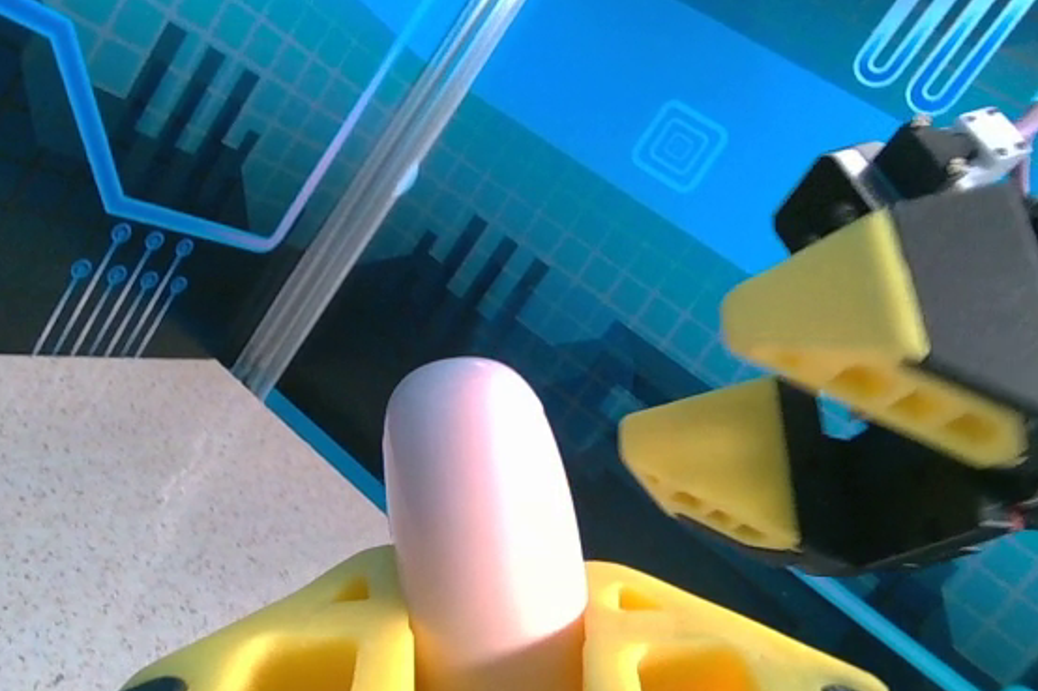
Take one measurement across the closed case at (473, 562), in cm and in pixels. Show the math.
True span ≈ 2.0 cm
Edge pixels: (400, 574), (581, 545)
Apparent span = √((581 − 400)² + (574 − 545)²) = 183 px
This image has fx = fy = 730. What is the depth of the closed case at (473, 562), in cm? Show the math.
Distance from the camera = focal length × true span ÷ apparent span = 730 × 2.0 ÷ 183 = 8.0 cm
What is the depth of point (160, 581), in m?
0.468
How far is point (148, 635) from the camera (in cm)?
42.5
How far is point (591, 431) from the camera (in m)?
0.750
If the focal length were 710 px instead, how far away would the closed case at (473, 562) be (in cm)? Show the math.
Distance from the camera = focal length × true span ÷ apparent span = 710 × 2.0 ÷ 183 = 7.8 cm
